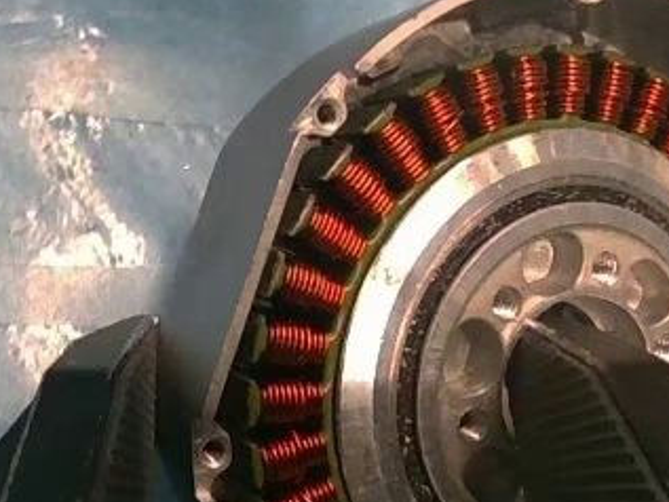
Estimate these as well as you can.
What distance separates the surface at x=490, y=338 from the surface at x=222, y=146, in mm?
50

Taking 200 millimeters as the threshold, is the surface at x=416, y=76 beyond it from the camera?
No

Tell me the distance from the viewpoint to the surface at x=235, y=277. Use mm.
92

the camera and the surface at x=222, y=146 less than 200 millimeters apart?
Yes

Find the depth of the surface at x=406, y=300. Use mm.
97

